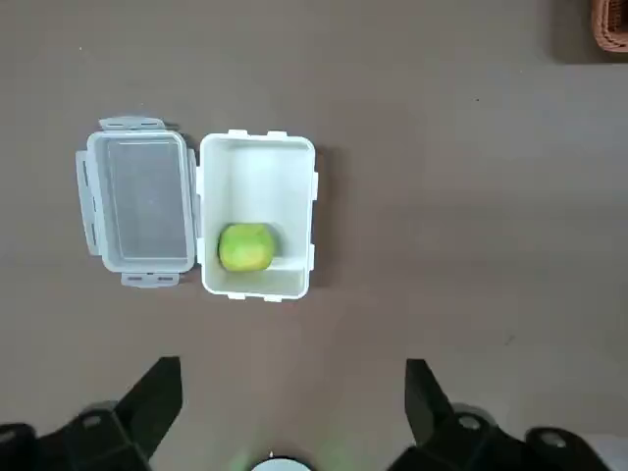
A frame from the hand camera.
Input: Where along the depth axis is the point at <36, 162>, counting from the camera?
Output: ~608 mm.
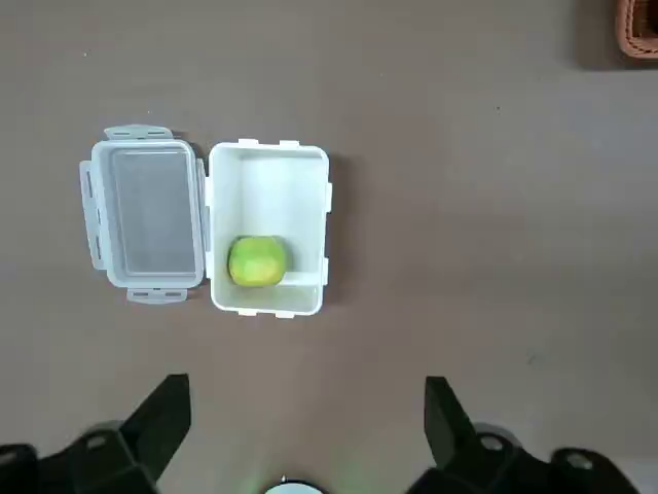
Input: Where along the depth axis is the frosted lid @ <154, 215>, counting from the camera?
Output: ~616 mm.
